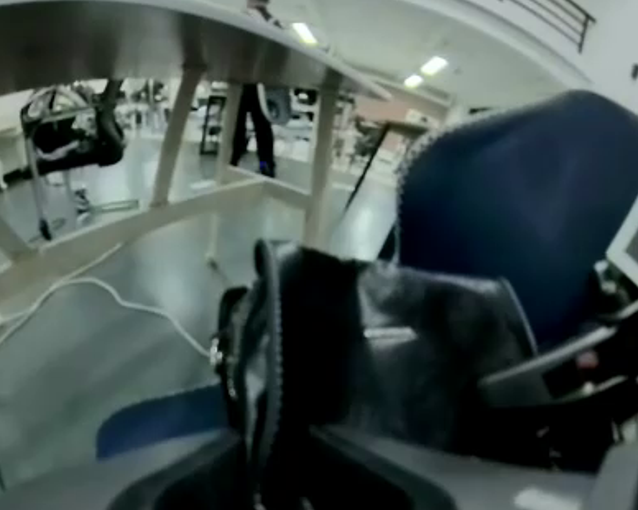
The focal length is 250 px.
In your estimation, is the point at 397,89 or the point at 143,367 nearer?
the point at 143,367

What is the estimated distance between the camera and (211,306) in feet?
2.79

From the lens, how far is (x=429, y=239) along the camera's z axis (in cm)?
27.3

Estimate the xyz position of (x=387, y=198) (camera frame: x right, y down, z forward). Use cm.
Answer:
(76.9, -64.7, 285.4)

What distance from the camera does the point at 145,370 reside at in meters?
0.56

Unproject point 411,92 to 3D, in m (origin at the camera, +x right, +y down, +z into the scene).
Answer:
(2.150, -3.687, 5.309)

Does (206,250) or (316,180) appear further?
(206,250)

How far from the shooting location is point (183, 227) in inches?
50.32

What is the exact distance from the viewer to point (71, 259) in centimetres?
31.8

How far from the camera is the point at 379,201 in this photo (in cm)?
266.1

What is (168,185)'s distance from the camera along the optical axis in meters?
0.47

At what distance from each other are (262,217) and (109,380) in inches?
50.20

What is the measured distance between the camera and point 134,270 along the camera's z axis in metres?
0.90

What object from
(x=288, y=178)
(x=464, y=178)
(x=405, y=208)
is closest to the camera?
(x=464, y=178)

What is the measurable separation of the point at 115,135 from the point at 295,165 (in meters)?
2.47

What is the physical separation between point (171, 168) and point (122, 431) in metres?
0.49

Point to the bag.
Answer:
[421,364]

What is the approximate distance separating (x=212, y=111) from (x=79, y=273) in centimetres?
301.8
